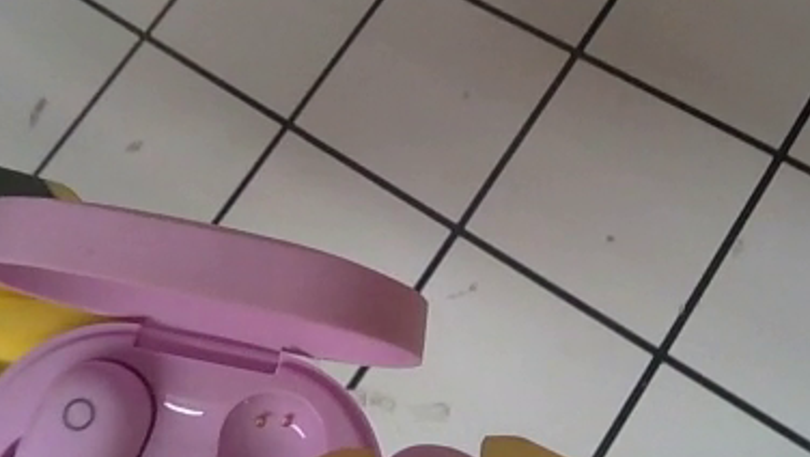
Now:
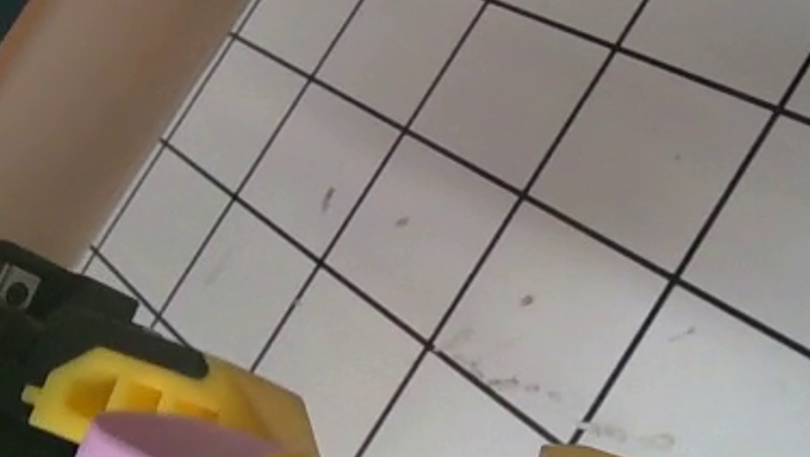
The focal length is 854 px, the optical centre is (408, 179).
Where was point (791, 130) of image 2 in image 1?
[589, 75]
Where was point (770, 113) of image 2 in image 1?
[568, 55]
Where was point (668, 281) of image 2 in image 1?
[451, 231]
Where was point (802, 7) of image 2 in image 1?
out of view
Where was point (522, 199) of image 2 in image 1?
[286, 128]
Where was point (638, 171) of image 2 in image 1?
[423, 106]
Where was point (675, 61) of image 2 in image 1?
out of view
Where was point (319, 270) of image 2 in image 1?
hidden
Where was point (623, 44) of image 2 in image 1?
out of view
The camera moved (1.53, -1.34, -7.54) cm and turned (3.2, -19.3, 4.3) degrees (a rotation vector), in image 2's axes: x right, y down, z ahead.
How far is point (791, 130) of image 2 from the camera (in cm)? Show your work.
Match in image 1: (589, 75)
Lens distortion: small
Without the rotation = (589, 75) rotated by (-3.2, 19.3, -4.3) degrees = (916, 85)
Disparity in x = 916 - 791 = 125 px
Pixels from centre = 916 - 408 = 508 px
Depth = (focal length * move right - pixels from centre * move ahead) / disparity = (854 * 1.53 - 508 * (-7.54)) / 125 = (1306.62 - (-3830.32)) / 125 = 5136.94 / 125 = 41.1 cm
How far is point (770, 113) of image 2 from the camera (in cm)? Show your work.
Match in image 1: (568, 55)
Lens distortion: small
Without the rotation = (568, 55) rotated by (-3.2, 19.3, -4.3) degrees = (887, 66)
Disparity in x = 887 - 770 = 117 px
Pixels from centre = 887 - 408 = 479 px
Depth = (focal length * move right - pixels from centre * move ahead) / disparity = (854 * 1.53 - 479 * (-7.54)) / 117 = (1306.62 - (-3611.66)) / 117 = 4918.28 / 117 = 42.0 cm
